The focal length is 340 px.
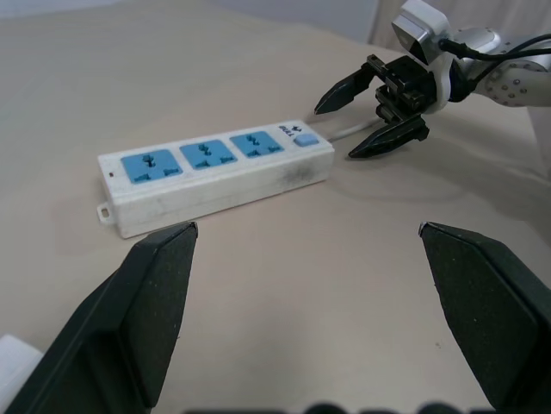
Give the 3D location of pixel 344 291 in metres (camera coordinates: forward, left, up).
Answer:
(0.211, -0.043, -0.050)

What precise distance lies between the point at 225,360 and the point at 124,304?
122mm

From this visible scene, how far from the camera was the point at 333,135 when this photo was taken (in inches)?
14.39

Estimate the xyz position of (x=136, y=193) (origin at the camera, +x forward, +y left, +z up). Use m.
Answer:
(0.208, 0.085, 0.010)

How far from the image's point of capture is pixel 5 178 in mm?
256

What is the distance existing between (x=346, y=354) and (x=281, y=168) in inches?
5.37

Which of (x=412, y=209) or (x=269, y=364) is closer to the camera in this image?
(x=269, y=364)

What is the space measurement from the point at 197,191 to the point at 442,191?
22.5 centimetres

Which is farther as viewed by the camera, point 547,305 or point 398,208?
point 398,208

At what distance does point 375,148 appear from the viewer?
330 millimetres

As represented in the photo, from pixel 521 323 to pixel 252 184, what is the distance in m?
0.202

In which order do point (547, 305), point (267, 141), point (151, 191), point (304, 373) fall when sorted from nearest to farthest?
point (547, 305) → point (304, 373) → point (151, 191) → point (267, 141)

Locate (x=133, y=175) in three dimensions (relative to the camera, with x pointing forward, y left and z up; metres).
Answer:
(0.218, 0.091, 0.022)

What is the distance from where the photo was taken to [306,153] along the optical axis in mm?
267

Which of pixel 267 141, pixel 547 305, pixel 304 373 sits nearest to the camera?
pixel 547 305

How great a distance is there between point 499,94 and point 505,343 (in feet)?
1.122

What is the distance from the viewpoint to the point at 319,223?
0.259 meters

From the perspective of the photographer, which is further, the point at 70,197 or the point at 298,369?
the point at 70,197

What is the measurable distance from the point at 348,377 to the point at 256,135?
18.6 centimetres

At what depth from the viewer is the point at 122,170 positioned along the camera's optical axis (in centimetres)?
22.2

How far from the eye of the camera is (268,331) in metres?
0.185

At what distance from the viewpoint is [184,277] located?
94mm

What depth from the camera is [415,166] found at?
1.125ft
